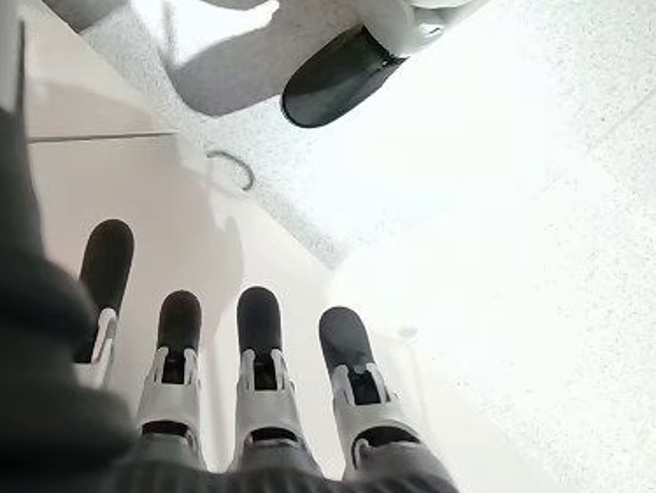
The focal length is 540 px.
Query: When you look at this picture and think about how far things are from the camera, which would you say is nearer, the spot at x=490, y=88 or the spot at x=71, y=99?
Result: spot at x=71, y=99
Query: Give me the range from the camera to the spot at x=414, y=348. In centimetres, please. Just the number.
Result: 65.8
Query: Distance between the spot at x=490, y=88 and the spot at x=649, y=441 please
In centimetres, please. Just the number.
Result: 40.1
